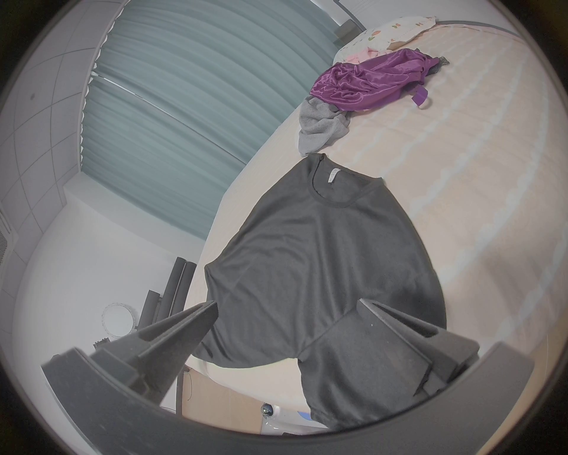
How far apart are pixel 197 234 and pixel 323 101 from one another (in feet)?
8.758

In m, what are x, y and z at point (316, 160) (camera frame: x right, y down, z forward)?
(0.076, -0.153, 0.335)

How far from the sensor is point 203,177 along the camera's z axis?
1.684 m

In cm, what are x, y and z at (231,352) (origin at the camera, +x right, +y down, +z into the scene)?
(-10.6, 25.4, 24.7)

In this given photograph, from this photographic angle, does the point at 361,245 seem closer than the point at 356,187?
Yes

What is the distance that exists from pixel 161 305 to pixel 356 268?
2427 mm

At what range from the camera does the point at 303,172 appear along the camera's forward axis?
0.347 meters

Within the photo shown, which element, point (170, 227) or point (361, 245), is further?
point (170, 227)

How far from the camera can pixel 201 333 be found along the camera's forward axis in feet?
0.232

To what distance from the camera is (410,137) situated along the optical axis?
6.74 inches

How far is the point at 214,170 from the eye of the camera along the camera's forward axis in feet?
5.412

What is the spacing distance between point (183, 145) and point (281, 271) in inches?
71.26

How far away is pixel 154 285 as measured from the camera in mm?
1679

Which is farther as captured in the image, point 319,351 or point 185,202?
point 185,202

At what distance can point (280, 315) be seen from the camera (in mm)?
212

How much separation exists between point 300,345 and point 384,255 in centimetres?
14.5

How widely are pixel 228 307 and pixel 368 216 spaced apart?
1.175ft

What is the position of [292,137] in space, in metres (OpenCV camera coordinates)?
(0.042, -0.401, 0.625)

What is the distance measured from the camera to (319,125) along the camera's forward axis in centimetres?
32.2

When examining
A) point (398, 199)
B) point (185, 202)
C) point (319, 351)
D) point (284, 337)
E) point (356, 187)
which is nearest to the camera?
point (319, 351)

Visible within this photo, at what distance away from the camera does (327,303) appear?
16.8 cm

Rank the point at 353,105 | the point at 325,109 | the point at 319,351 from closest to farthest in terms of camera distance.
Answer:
the point at 319,351 → the point at 353,105 → the point at 325,109

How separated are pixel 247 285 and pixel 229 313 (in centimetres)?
8.9
